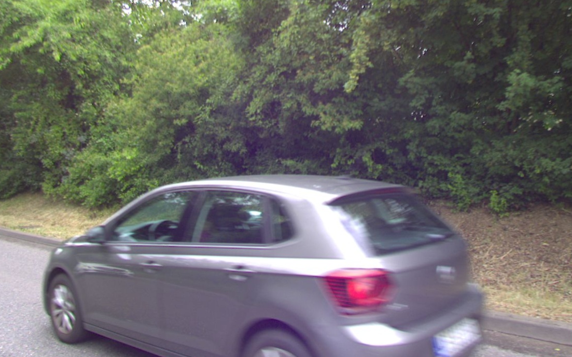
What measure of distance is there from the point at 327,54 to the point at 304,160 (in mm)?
3251

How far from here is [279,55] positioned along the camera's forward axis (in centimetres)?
825

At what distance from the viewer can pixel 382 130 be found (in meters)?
9.09

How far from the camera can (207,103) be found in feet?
35.3

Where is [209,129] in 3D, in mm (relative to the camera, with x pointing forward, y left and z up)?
(10531, 1570, 970)

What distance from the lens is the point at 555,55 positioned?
6956 mm

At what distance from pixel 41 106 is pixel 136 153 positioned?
472 centimetres

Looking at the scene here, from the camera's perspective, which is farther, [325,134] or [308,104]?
[325,134]

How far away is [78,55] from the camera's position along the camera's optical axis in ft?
45.1

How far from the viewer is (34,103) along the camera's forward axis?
47.5 ft

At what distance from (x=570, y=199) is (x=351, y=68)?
3.41m

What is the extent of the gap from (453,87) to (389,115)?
122cm

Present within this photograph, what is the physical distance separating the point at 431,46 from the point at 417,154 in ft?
5.55

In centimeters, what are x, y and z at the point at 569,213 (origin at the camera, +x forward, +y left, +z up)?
(695, -372, -45)

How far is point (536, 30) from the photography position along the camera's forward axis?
6.63 m

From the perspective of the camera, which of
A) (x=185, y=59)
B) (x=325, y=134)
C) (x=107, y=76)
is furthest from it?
(x=107, y=76)

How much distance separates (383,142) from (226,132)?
3.13m

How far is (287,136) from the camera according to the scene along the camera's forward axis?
9733mm

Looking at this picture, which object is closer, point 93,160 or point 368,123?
point 368,123

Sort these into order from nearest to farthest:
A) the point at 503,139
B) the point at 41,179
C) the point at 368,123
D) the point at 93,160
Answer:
the point at 368,123, the point at 503,139, the point at 93,160, the point at 41,179

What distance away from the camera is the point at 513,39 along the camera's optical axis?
22.0ft

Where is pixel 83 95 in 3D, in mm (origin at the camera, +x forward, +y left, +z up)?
(14713, 5871, 2349)

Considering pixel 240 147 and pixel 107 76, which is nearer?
pixel 240 147
